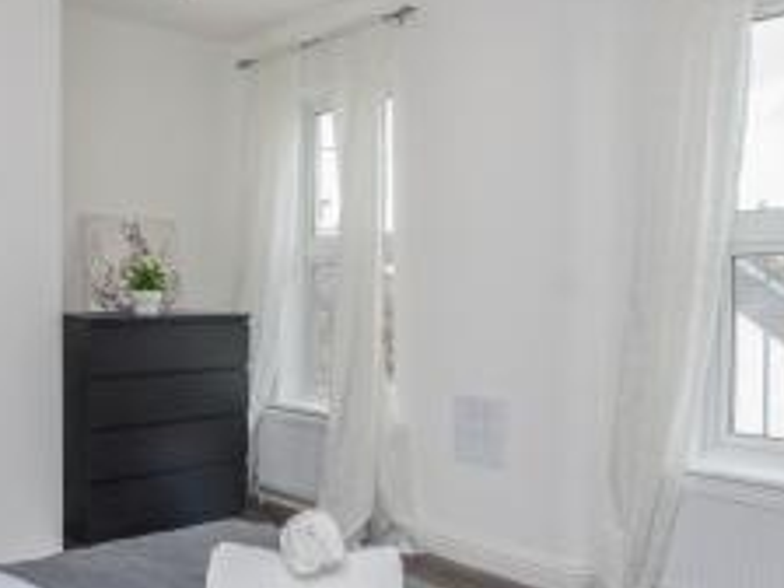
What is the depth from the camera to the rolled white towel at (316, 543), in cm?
180.3
